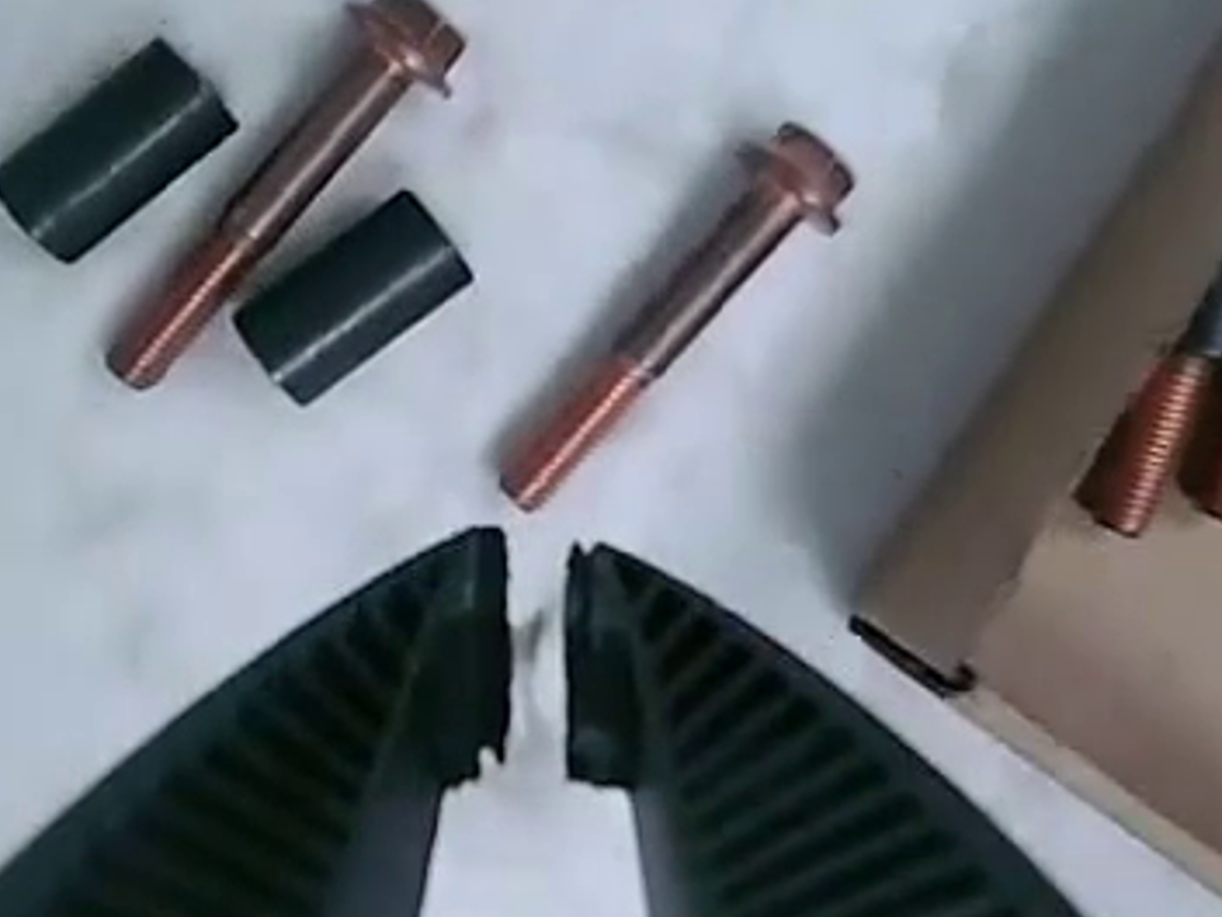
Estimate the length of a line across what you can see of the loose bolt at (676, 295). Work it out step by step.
True size ~ 6.9 cm
Edges: (514, 448), (830, 151)
Size in the image = sqrt((830 - 514)**2 + (448 - 151)**2) = 434 px
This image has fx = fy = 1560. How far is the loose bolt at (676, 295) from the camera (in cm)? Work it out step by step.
Depth = focal length * true size / size in the image = 1560 * 6.9 / 434 = 24.8 cm
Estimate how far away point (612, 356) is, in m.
0.248
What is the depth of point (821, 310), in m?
0.257
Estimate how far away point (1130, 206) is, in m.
0.258
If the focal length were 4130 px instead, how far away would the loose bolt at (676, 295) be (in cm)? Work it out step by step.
Depth = focal length * true size / size in the image = 4130 * 6.9 / 434 = 65.7 cm
